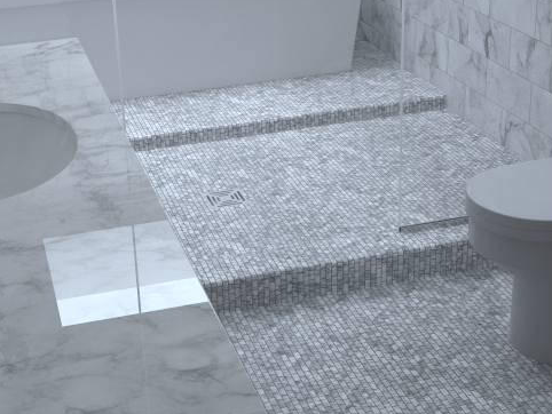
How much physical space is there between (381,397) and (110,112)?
1.08 m

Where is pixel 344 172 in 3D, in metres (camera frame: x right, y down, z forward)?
(0.35, -0.18, 5.23)

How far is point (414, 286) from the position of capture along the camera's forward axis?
312cm

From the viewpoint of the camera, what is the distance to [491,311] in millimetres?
2985

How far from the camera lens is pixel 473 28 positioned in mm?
5764

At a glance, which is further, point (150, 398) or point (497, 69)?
point (497, 69)

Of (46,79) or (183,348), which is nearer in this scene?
(183,348)

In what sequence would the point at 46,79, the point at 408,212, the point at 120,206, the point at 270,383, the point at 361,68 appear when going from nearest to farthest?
1. the point at 120,206
2. the point at 46,79
3. the point at 270,383
4. the point at 408,212
5. the point at 361,68

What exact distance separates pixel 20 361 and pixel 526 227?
1561 millimetres

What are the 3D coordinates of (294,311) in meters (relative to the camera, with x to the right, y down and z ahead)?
(0.05, 0.30, 3.00)

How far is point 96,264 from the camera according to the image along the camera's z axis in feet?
4.74

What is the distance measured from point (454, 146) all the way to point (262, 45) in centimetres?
121

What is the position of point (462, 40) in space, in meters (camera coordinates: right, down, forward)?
(1.06, -0.95, 5.82)

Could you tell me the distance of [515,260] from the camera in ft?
8.38

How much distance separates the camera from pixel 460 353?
2.79m

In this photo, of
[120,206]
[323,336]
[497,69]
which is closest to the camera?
[120,206]

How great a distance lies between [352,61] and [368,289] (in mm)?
3288

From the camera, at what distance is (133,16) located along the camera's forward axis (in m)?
5.57

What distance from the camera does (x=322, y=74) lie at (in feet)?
19.6

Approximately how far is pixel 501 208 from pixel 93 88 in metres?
1.05

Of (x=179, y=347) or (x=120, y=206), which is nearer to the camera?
(x=179, y=347)

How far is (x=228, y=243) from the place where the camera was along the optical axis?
471 cm

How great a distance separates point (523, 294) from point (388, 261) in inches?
19.3
